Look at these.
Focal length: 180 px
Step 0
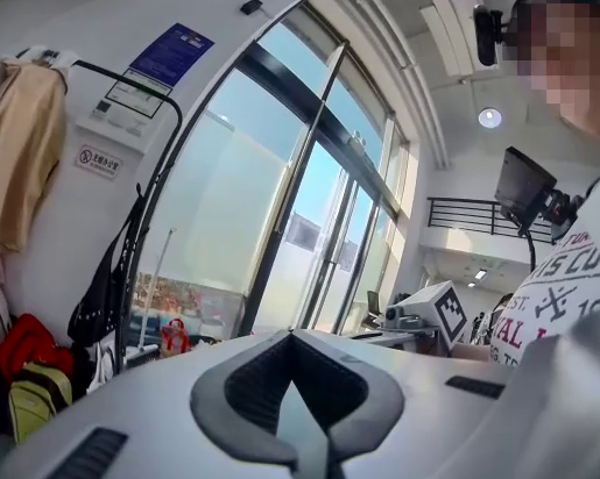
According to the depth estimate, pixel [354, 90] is 7.3 feet from the camera.
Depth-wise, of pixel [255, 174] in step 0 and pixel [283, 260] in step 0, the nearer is pixel [255, 174] in step 0.
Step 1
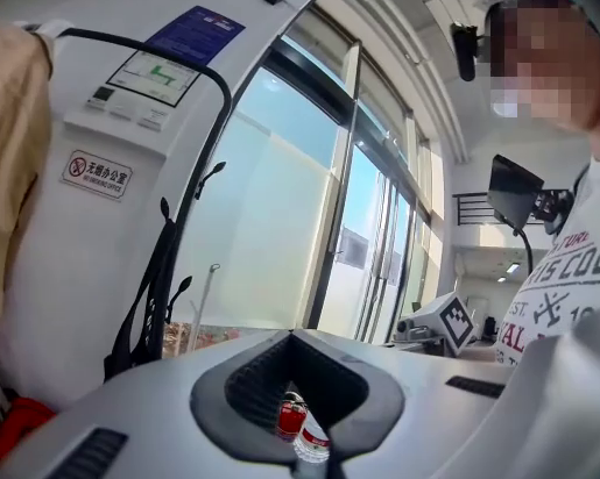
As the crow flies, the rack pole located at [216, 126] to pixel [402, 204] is 8.1 feet.
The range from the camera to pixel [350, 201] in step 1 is 5.0 feet.
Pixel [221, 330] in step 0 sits 4.6 feet from the camera.
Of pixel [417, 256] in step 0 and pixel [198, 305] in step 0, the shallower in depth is pixel [198, 305] in step 0.
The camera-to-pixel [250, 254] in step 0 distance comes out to 5.0 feet.
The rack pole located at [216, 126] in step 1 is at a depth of 1.2 feet.
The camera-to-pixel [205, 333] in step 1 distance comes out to 2.9 feet.
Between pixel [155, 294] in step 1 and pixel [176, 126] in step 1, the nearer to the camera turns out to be pixel [155, 294] in step 1.
